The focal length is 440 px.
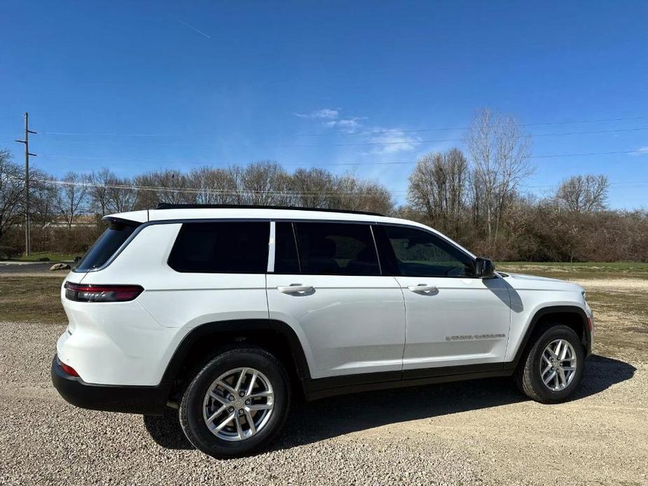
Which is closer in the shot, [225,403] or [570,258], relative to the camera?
[225,403]

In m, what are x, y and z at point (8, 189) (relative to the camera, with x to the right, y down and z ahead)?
(-28.16, -4.78, 39.06)

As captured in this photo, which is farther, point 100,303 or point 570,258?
point 570,258

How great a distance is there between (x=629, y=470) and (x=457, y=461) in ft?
4.01

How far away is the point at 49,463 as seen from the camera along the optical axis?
315 cm

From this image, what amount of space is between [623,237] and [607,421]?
42.3 meters

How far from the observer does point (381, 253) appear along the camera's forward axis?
3945 millimetres

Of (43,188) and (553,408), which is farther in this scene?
(43,188)

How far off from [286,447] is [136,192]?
53.0m

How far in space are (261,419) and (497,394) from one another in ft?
8.93

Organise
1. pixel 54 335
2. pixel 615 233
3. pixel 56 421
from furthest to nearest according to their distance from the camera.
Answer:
pixel 615 233 > pixel 54 335 > pixel 56 421

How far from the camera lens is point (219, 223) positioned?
351 centimetres

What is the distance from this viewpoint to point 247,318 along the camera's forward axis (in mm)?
3299

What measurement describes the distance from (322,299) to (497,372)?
6.68ft

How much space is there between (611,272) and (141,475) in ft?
99.1

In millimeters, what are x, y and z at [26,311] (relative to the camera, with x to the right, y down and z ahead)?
(-6607, 1519, 9750)

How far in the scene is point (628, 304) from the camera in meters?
11.7

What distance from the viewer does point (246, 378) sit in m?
3.39

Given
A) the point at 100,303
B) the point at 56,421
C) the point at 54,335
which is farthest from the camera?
the point at 54,335

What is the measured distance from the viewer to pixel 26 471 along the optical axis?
3.03m

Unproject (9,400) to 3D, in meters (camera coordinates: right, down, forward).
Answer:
(-3.14, 1.58, 4.37)

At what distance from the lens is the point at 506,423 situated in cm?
397

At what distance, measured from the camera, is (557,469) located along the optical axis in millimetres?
3180
